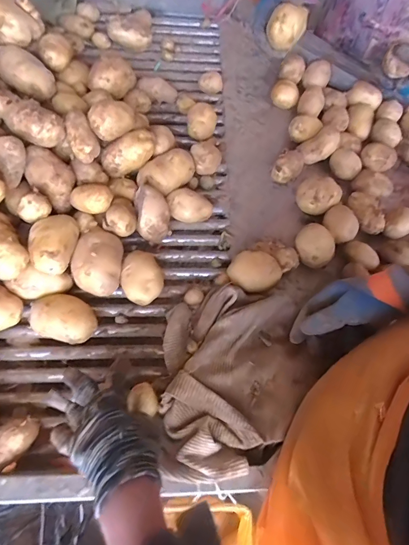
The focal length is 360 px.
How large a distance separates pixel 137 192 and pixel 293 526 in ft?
1.574

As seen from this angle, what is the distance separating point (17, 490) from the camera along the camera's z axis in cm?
40.8

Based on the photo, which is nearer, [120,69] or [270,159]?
[120,69]

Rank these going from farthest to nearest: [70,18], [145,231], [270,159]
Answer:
[70,18] > [270,159] > [145,231]

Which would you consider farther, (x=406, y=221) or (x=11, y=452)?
(x=406, y=221)

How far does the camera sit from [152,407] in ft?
1.518

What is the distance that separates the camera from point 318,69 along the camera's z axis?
729 millimetres

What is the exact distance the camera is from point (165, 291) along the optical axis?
559mm

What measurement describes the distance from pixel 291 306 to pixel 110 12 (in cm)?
84.3

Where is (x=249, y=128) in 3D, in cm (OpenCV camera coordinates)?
(9.3, -29.8, 73.6)

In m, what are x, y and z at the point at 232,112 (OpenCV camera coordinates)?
(0.060, -0.335, 0.741)

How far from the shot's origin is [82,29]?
79.3 cm

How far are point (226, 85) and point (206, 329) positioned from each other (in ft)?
1.860

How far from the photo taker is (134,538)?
30.9 centimetres

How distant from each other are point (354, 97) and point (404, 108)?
0.110m

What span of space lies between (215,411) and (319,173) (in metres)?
0.489

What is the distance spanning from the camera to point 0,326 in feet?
1.645

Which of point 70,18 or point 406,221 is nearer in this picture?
point 406,221

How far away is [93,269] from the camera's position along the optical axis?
0.496 m

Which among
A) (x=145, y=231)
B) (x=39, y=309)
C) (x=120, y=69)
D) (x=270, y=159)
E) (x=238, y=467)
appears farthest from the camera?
(x=270, y=159)

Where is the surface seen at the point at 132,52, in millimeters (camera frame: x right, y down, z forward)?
(-168, -517, 839)

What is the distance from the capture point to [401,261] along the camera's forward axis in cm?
57.0

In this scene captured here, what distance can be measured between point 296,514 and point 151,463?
157mm
